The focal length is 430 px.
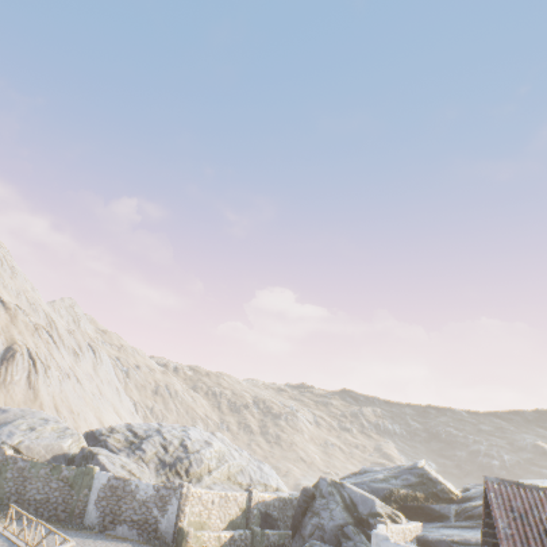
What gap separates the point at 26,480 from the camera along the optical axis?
86.5 feet

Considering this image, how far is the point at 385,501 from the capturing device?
33.4 meters

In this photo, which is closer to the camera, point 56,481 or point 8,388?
point 56,481

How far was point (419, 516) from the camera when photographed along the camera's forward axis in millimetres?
32968

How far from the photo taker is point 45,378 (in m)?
57.8

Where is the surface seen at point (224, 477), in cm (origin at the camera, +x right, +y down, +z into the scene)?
(-430, 1651, 3627)

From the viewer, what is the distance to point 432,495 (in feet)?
115

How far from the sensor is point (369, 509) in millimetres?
29365

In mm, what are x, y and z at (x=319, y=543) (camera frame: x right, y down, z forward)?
(2415, 15853, 27279)

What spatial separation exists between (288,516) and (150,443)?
1187cm

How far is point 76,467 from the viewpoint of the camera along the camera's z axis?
26.5 meters

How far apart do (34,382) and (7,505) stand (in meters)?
33.1

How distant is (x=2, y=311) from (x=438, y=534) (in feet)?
214

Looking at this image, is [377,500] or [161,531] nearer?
[161,531]

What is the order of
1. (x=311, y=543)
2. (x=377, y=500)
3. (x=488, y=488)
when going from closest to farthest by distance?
(x=488, y=488) → (x=311, y=543) → (x=377, y=500)

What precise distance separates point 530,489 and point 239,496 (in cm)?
1856

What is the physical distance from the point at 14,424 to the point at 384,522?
1035 inches

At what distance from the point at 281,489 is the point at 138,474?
44.1 feet

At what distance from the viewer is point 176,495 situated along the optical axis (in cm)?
2581

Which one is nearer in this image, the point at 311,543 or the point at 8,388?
the point at 311,543

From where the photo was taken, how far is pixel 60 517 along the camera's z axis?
83.9 feet

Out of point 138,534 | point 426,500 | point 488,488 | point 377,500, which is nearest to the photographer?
point 488,488

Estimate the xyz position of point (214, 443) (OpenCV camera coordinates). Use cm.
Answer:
(-560, 1494, 3902)
